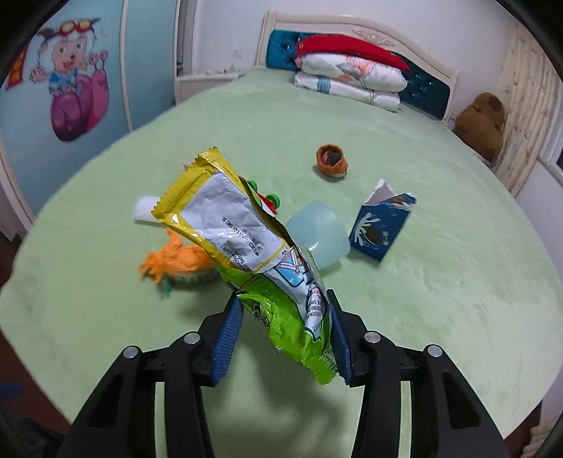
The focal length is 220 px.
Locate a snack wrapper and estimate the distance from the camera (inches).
(x=246, y=225), 4 in
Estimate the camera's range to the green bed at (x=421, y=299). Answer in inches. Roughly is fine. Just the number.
8
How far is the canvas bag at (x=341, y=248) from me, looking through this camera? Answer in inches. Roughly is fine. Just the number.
not in this picture
